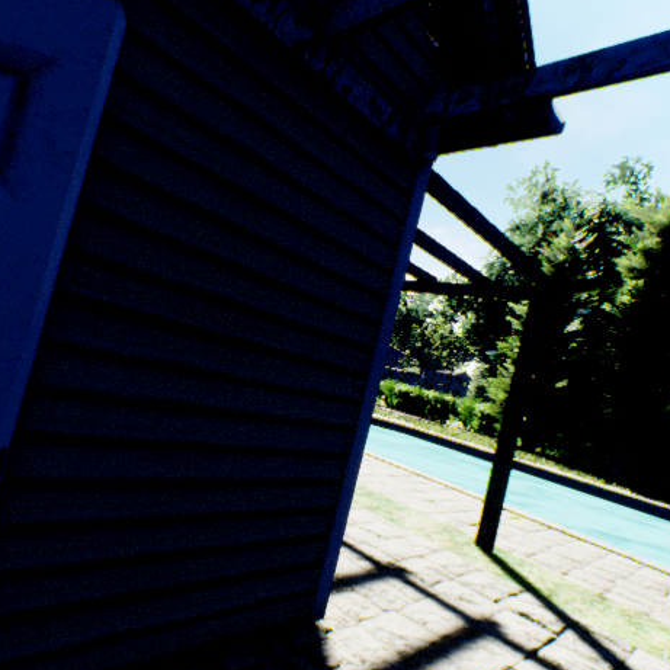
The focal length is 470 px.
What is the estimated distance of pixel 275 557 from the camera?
2524 millimetres

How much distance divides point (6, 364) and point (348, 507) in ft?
7.72

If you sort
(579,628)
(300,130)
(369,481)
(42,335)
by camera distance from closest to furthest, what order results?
(42,335)
(300,130)
(579,628)
(369,481)

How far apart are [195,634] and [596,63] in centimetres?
324

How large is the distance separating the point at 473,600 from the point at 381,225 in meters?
3.06

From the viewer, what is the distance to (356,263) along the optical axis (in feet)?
8.92

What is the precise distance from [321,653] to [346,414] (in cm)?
130

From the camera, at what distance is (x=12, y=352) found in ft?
3.17

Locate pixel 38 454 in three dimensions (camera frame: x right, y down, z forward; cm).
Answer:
(-106, 43, 156)

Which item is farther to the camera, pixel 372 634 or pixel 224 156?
pixel 372 634

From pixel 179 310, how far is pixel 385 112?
5.42ft

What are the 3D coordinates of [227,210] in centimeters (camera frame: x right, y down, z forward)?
(-48, -55, 202)

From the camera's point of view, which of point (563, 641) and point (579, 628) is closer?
point (563, 641)

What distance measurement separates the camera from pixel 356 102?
247 centimetres

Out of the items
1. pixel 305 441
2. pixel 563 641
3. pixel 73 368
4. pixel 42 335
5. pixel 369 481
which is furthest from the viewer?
pixel 369 481

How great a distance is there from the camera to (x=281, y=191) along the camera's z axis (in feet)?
7.33

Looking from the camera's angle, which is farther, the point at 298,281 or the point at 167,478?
the point at 298,281

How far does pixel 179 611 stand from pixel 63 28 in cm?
227

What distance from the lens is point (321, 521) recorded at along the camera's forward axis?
2779 mm

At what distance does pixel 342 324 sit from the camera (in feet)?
8.82

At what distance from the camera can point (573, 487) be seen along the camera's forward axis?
53.8ft

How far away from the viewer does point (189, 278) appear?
193 cm

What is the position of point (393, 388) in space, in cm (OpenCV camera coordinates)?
(402, 389, 3414)
